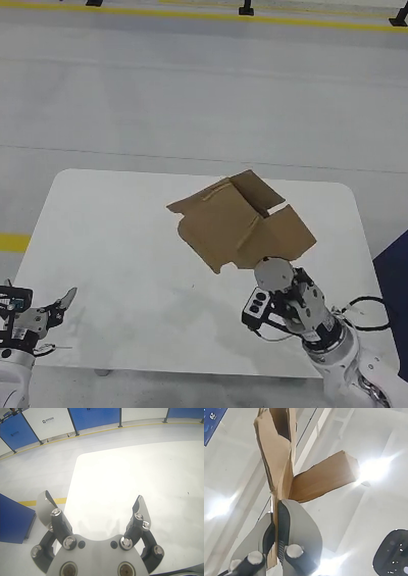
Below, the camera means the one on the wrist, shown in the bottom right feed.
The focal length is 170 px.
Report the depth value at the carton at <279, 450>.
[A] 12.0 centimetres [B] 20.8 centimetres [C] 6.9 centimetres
A
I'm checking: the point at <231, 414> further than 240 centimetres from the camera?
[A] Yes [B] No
A
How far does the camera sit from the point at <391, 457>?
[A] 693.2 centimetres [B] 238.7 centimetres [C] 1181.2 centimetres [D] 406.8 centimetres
D
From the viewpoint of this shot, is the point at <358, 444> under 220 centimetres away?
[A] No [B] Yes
A
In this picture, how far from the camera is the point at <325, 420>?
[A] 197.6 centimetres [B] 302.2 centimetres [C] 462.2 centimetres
C
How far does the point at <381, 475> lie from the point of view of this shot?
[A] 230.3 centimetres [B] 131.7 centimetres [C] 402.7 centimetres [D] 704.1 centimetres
C
